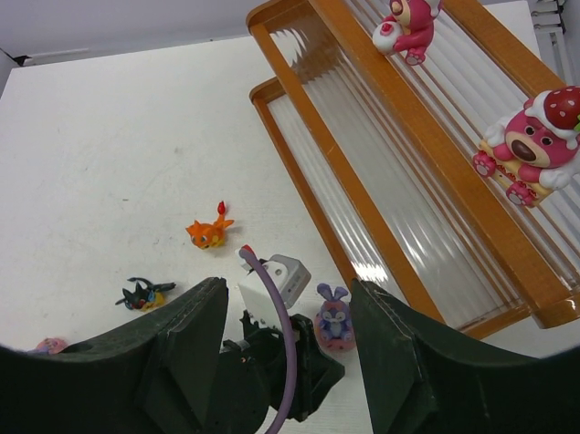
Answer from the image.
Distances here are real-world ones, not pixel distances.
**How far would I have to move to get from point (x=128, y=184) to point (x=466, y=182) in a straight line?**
roughly 59.3 cm

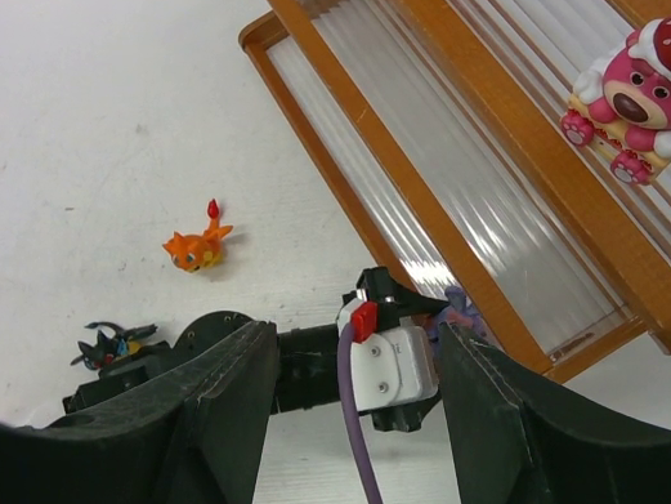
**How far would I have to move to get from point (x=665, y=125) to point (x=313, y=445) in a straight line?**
roughly 42.2 cm

